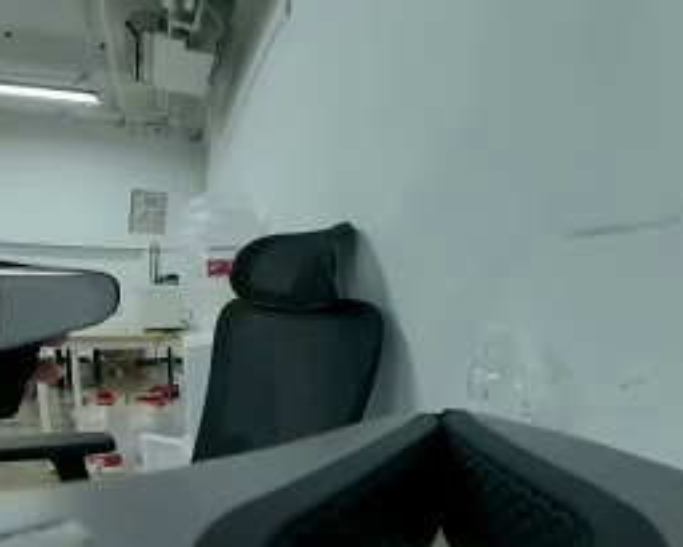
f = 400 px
Operator: Give the depth of pixel <620, 260> relative to the camera.
(1) 16.3 centimeters (2) 27.8 centimeters
Robot: 2
Operator: Give the depth of pixel <166, 49> relative to the camera.
(1) 282.2 centimeters (2) 571.4 centimeters
Robot: 1
Operator: Give the depth of pixel <457, 94> relative to the camera.
(1) 99.7 centimeters (2) 47.6 centimeters
Robot: 2
Operator: Give the depth of pixel <577, 401> relative to the camera.
(1) 18.3 centimeters (2) 32.1 centimeters (3) 5.9 centimeters (4) 10.4 centimeters
Robot: 2
Operator: Give the depth of pixel <585, 388> relative to the camera.
(1) 31.3 centimeters (2) 45.2 centimeters (3) 21.6 centimeters (4) 65.3 centimeters
Robot: 1
Operator: Give the depth of pixel <582, 81> relative to the camera.
(1) 29.8 centimeters (2) 51.7 centimeters
Robot: 1
Operator: Determine the distance from pixel <585, 388> to pixel <457, 94>.
(1) 24.7 centimeters (2) 38.5 centimeters
Robot: 2
Operator: Find the depth of pixel <569, 206>.
(1) 54.5 centimeters (2) 32.3 centimeters
Robot: 2
